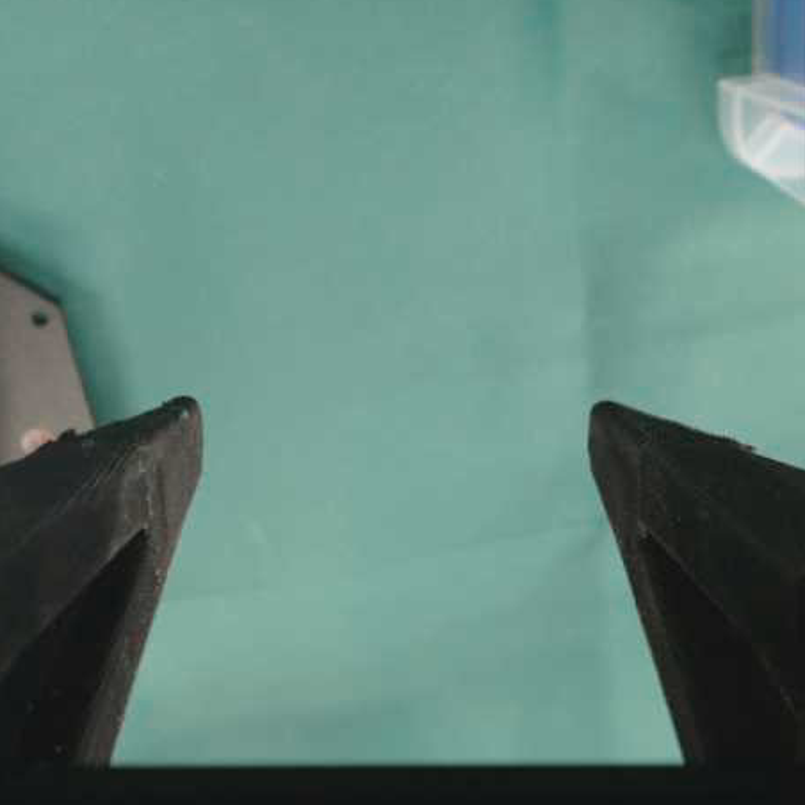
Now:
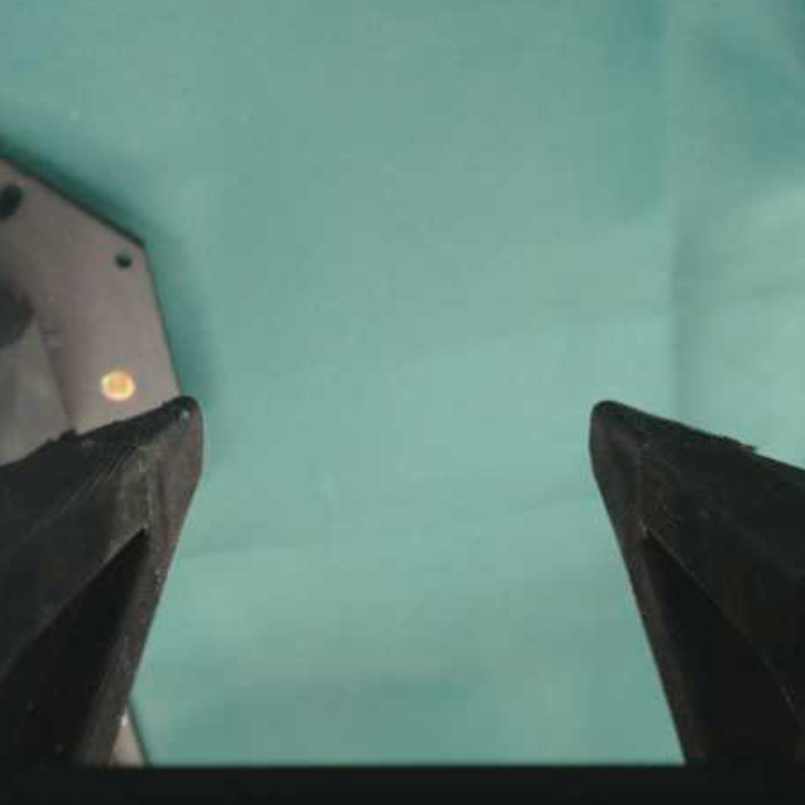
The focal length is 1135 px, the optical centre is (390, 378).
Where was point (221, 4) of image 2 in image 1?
[130, 65]
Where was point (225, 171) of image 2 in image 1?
[140, 228]
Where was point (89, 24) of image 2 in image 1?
[0, 87]
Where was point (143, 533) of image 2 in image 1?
on the gripper
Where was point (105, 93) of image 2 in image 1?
[18, 154]
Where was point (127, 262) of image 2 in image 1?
[43, 320]
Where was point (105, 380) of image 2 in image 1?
[25, 437]
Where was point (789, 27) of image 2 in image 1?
[688, 76]
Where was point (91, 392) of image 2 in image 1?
[10, 449]
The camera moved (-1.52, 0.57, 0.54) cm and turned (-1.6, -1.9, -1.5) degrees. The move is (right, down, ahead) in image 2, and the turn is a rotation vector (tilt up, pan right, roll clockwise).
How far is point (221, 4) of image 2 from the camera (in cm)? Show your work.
Match in image 1: (130, 65)
Lens distortion: small
Without the rotation = (130, 65) rotated by (1.6, 1.9, 1.5) degrees = (176, 27)
Shift in x = 176 − 221 = -45 px
Pixels from centre = 176 − 390 = -214 px
Depth = (focal length × move right − pixels from centre × move ahead) / shift = (1135 × (-1.52) − (-214) × 0.54) / (-45) = (-1725.2 − (-115.56)) / (-45) = -1609.64 / (-45) = 35.8 cm
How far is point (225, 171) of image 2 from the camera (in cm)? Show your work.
Match in image 1: (140, 228)
Lens distortion: small
Without the rotation = (140, 228) rotated by (1.6, 1.9, 1.5) degrees = (183, 191)
Shift in x = 183 − 225 = -42 px
Pixels from centre = 183 − 390 = -207 px
Depth = (focal length × move right − pixels from centre × move ahead) / shift = (1135 × (-1.52) − (-207) × 0.54) / (-42) = (-1725.2 − (-111.78)) / (-42) = -1613.42 / (-42) = 38.4 cm
